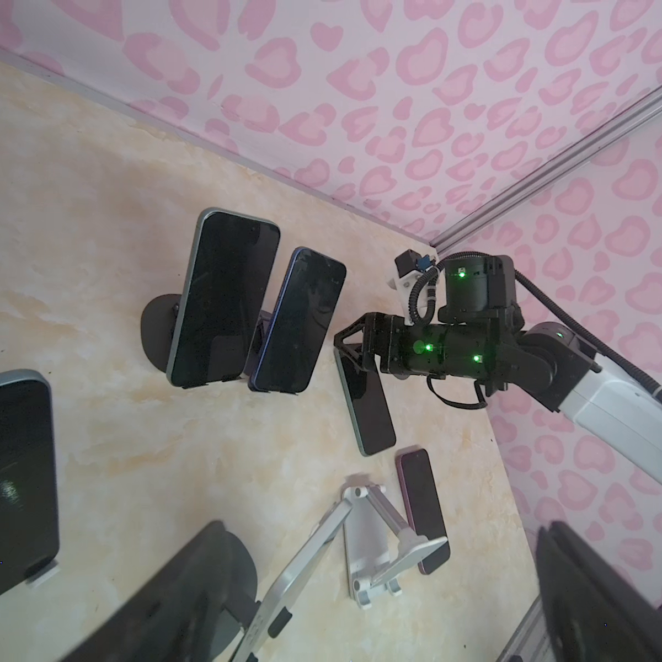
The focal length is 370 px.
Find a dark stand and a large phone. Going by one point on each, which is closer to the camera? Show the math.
Dark stand: pixel (160, 311), depth ~ 35.7 cm
Large phone: pixel (237, 242), depth ~ 29.6 cm
Comparison: 29.6 < 35.7
Closer to the camera: large phone
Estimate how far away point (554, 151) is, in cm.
74.7
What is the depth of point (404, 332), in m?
0.442
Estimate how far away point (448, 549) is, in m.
0.538
